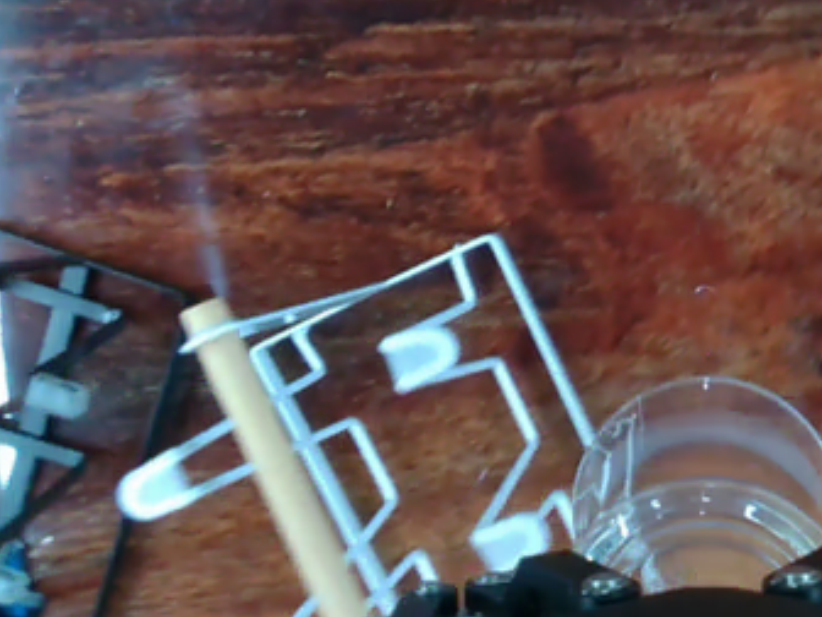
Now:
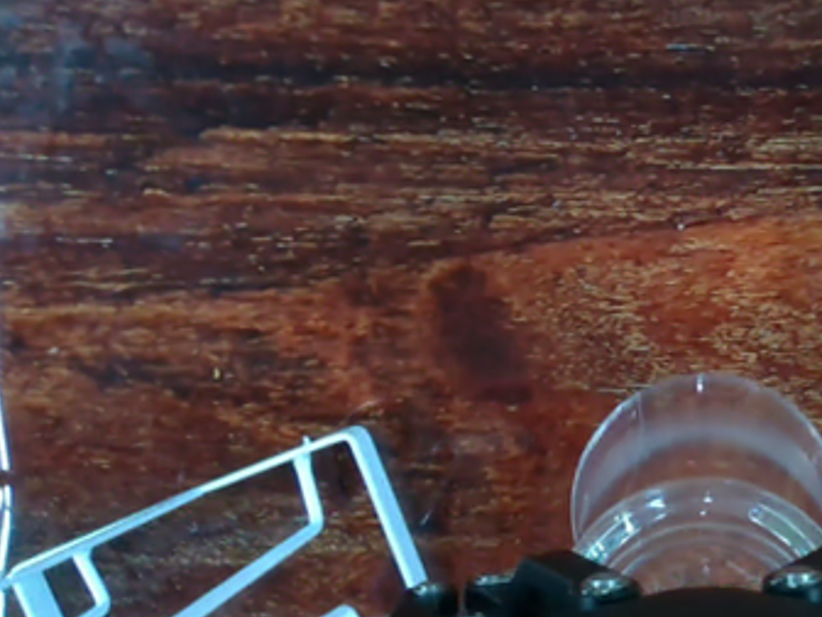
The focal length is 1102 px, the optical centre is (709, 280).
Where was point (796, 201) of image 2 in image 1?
[794, 53]
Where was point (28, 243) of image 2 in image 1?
[243, 117]
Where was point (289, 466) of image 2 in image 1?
[447, 264]
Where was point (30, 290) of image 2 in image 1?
[247, 151]
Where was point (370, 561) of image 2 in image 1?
[507, 332]
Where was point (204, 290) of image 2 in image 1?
[375, 143]
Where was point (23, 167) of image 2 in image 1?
[235, 62]
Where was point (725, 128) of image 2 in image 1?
[741, 2]
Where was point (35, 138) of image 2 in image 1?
[243, 40]
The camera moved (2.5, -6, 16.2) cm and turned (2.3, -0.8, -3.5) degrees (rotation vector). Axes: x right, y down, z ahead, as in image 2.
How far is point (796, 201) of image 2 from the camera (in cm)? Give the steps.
Same point in image 1: (794, 53)
Lens distortion: small
Corrected for the turn = (794, 53) rotated by (-2.3, 0.8, 3.5) degrees = (821, 105)
Disparity in y = 105 − 201 = -96 px
Pixels from centre = 105 − 280 = -175 px
Depth = (focal length × move down − pixels from centre × move ahead) / disparity = (1102 × (-6) − (-175) × 16.2) / (-96) = (-6612 − (-2835)) / (-96) = -3777 / (-96) = 39.3 cm
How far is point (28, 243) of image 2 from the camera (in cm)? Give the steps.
Same point in image 1: (243, 117)
Lens distortion: small
Corrected for the turn = (243, 117) rotated by (-2.3, 0.8, 3.5) degrees = (273, 135)
Disparity in x = 273 − 28 = 245 px
Pixels from centre = 273 − 709 = -436 px
Depth = (focal length × move right − pixels from centre × move ahead) / disparity = (1102 × 2.5 − (-436) × 16.2) / 245 = (2755 − (-7063.2)) / 245 = 9818.2 / 245 = 40.1 cm
